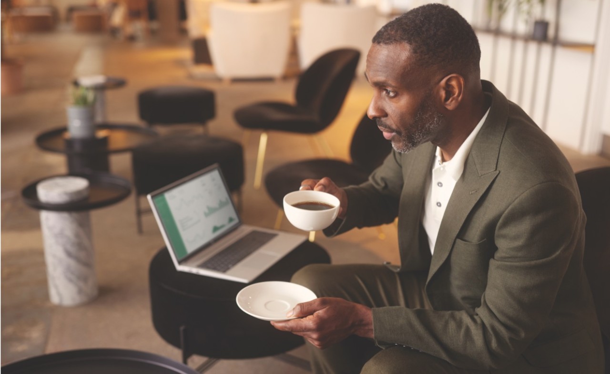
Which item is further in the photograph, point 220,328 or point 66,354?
point 220,328

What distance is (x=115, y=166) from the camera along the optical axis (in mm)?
4918

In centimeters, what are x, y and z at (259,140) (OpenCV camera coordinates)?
(-41, -42, 563)

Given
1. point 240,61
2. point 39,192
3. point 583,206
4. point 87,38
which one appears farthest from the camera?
point 87,38

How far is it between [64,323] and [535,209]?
2126 mm

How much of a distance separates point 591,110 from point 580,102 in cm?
16

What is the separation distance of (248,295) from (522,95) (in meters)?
5.12

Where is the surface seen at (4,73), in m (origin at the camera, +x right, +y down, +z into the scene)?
(-3.62, -1.37, 7.58)

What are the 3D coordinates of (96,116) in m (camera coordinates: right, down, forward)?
(-1.82, -0.61, 5.50)

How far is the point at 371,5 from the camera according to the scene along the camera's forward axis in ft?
27.9

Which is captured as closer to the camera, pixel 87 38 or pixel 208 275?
pixel 208 275

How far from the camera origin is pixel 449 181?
66.7 inches

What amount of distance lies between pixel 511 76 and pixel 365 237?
11.1 ft

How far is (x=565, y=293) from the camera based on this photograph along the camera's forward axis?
1.53 meters

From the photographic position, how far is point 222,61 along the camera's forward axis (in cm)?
834

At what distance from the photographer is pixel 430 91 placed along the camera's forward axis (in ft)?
4.79

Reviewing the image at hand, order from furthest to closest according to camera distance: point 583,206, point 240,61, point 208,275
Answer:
1. point 240,61
2. point 208,275
3. point 583,206

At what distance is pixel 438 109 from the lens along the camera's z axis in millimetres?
1490

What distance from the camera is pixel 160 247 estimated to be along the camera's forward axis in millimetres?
3463

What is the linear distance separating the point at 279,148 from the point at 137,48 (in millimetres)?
7488

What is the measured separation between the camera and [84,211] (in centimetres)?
277

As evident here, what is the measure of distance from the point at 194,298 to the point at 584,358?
114 centimetres
